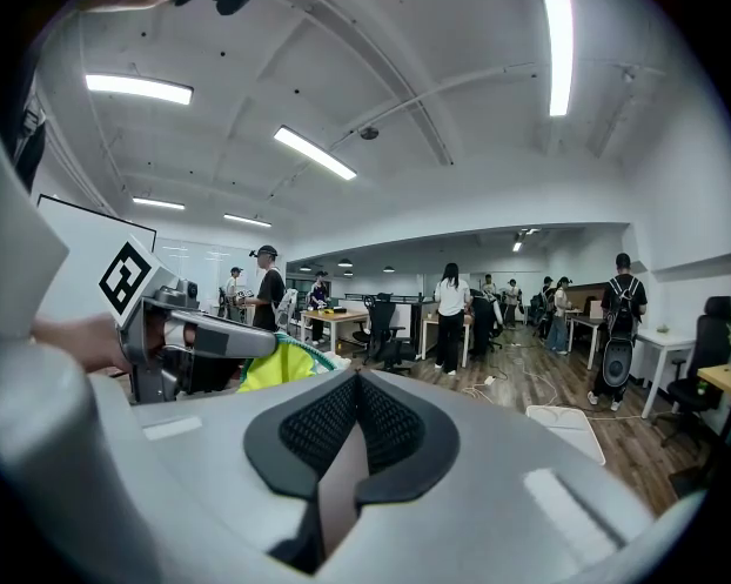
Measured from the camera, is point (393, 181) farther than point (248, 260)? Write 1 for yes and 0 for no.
0
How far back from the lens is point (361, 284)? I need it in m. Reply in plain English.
Approximately 5.9 m.
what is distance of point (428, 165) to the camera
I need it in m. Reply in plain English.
It's about 2.8 m away.
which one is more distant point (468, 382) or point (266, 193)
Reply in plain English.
Looks like point (266, 193).
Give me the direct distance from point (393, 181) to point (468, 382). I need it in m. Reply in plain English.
3.7 m
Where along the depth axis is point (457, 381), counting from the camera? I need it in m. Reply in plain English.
The camera is 2.1 m from point (457, 381).
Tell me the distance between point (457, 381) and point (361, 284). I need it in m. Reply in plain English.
Close to 4.3 m.
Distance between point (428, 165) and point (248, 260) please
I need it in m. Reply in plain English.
Best guess: 5.2 m.
